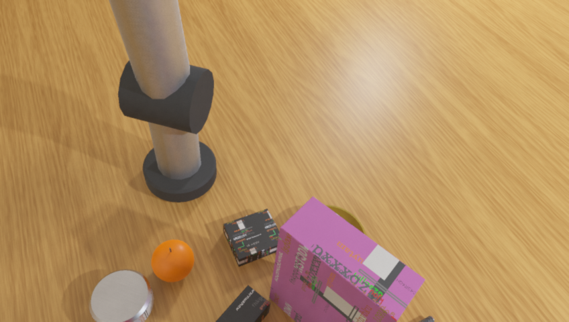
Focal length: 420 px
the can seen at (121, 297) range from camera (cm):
60.2
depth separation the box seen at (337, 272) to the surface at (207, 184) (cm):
29.1
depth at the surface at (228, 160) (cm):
82.2
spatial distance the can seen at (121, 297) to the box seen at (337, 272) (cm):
32.8
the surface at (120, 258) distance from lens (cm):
67.6
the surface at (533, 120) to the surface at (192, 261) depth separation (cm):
33.2
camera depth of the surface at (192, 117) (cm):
60.8
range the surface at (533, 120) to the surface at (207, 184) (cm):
75.7
